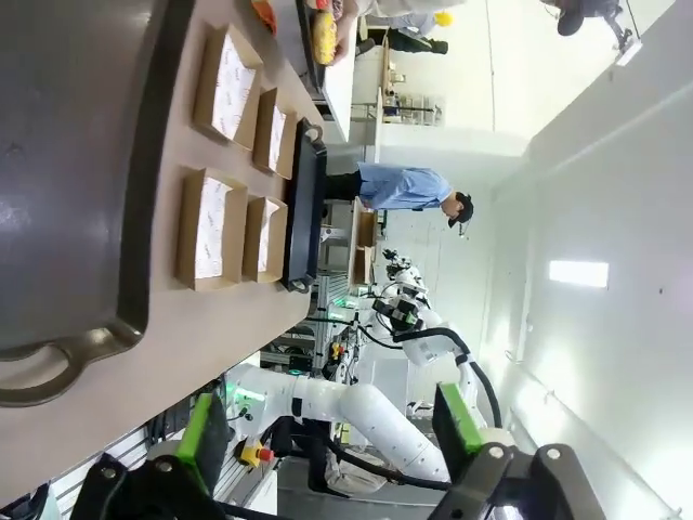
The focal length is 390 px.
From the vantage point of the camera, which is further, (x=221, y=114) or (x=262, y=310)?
(x=262, y=310)

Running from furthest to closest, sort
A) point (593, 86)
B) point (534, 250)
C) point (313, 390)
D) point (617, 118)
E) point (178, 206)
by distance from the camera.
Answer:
1. point (534, 250)
2. point (593, 86)
3. point (617, 118)
4. point (313, 390)
5. point (178, 206)

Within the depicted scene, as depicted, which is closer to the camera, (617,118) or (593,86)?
(617,118)

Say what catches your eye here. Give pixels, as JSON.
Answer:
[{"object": "yellow donut", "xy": [323, 23]}]

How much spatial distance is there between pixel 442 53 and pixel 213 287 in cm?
504.0

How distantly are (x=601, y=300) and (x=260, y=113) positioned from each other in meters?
2.73

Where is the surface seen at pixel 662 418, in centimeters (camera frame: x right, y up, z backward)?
(174.5, -81.4, -148.9)

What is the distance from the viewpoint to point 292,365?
2.69 m

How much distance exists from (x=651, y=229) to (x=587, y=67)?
293.5 cm

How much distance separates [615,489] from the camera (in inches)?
67.79

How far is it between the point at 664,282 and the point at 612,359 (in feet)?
2.34

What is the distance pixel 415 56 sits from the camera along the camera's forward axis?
448.1 cm

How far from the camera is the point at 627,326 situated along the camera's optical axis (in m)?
2.02

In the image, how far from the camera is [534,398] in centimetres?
335.7

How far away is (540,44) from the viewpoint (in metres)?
4.03

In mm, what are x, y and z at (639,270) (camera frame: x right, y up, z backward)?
(1868, -14, -1946)

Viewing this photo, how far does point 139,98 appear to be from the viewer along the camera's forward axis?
0.32 metres

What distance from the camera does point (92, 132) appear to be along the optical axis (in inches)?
10.66
